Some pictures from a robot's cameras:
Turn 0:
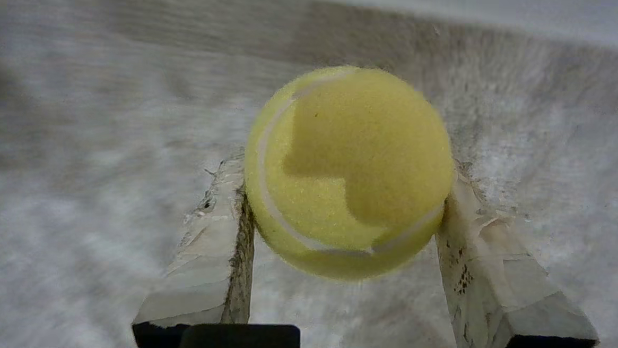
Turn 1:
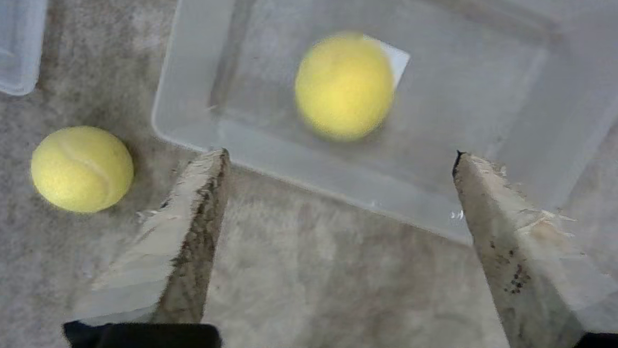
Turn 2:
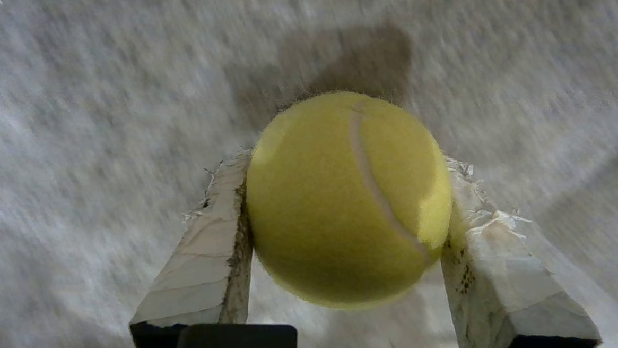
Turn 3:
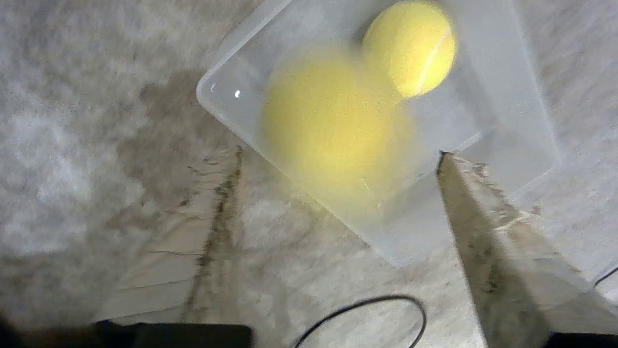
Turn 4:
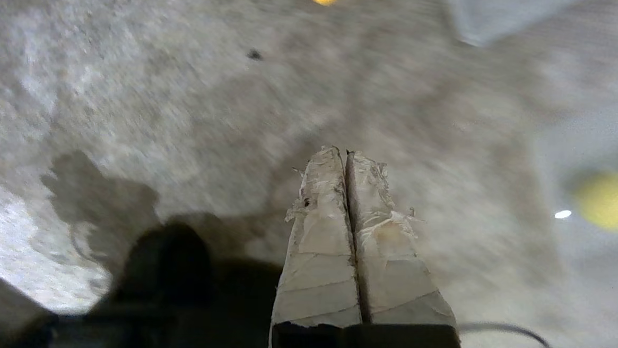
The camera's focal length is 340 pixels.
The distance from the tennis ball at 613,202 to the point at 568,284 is 20.7 centimeters.
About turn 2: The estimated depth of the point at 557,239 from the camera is 15.8 centimeters.
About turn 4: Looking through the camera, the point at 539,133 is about 39.0 centimeters away.
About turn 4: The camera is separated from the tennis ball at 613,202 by 37.3 centimeters.
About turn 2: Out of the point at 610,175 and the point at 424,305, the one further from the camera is the point at 424,305.
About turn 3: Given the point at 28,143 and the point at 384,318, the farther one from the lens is the point at 384,318.
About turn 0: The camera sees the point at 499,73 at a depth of 15.2 centimeters.
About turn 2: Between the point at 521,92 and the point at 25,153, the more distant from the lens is the point at 25,153.
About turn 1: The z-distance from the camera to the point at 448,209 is 30.5 centimeters.
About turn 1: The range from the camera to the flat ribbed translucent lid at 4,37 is 28.5 centimeters.
